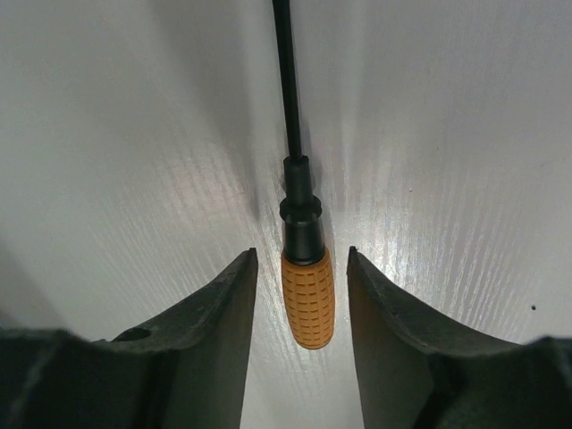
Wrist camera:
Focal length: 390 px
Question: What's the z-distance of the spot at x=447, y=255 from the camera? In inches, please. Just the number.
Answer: 6.5

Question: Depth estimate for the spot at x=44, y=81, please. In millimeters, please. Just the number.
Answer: 122

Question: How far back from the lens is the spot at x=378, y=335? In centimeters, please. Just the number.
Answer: 8.5

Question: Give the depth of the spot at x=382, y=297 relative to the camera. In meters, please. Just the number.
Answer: 0.096

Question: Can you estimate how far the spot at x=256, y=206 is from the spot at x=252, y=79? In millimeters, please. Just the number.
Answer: 50

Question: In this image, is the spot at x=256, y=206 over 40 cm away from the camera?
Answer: No.

